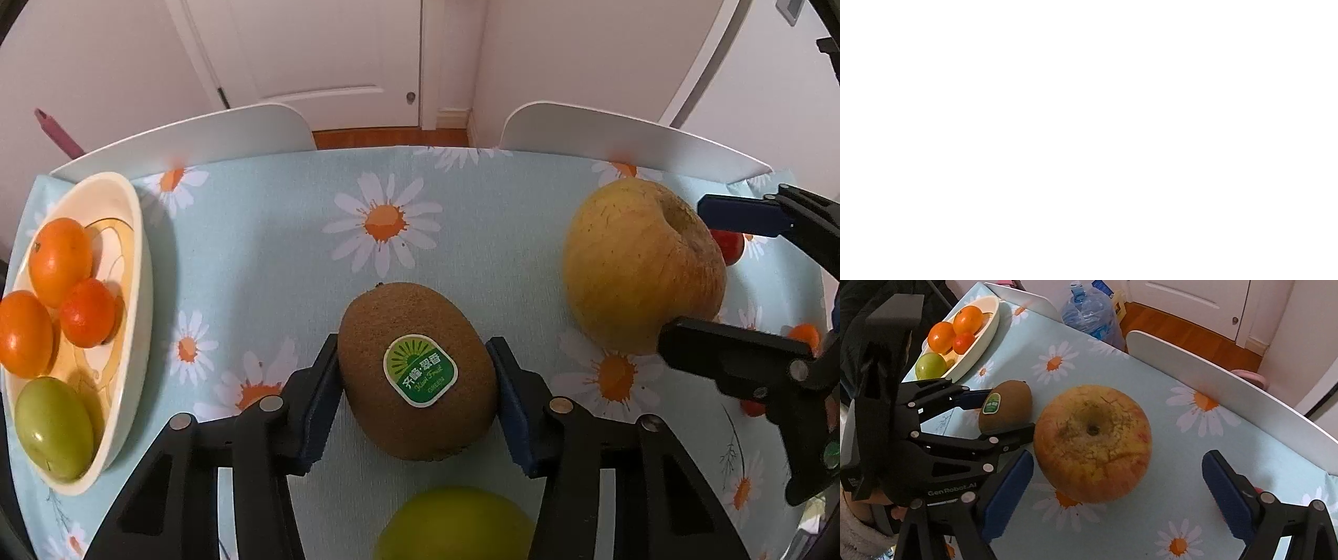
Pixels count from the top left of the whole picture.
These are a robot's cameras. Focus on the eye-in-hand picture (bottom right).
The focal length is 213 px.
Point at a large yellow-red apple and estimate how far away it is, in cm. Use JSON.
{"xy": [1093, 443], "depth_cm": 10.1}
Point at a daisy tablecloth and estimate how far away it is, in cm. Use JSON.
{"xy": [1137, 379], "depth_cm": 18.2}
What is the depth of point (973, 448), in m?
0.115
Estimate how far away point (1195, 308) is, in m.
1.103
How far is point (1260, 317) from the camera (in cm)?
83.2
